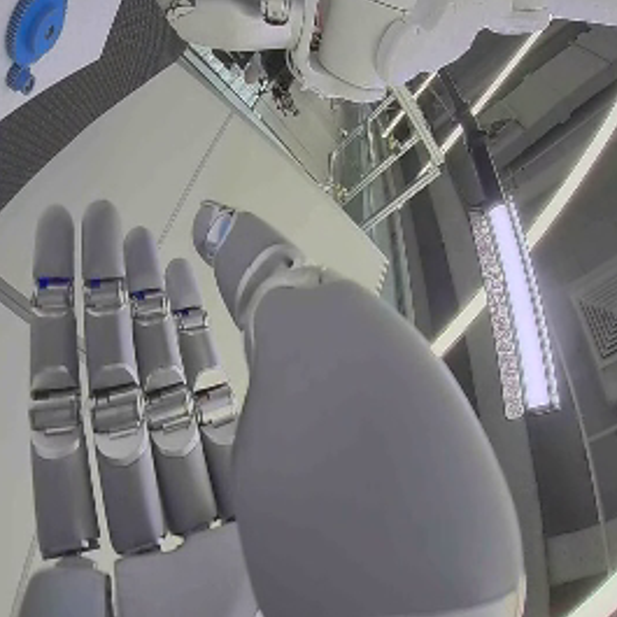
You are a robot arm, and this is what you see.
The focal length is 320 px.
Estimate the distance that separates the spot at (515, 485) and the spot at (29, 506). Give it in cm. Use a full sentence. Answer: The distance from the spot at (515, 485) to the spot at (29, 506) is 305 centimeters.
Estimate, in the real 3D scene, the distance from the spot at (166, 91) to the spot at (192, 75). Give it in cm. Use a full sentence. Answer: Between the spot at (166, 91) and the spot at (192, 75), the distance is 11 centimeters.
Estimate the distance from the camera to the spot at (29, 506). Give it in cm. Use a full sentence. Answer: The spot at (29, 506) is at a depth of 74 centimeters.
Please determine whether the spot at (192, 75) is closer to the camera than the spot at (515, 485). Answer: yes
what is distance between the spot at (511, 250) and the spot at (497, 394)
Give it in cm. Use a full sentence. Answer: The vector from the spot at (511, 250) to the spot at (497, 394) has a length of 220 centimeters.
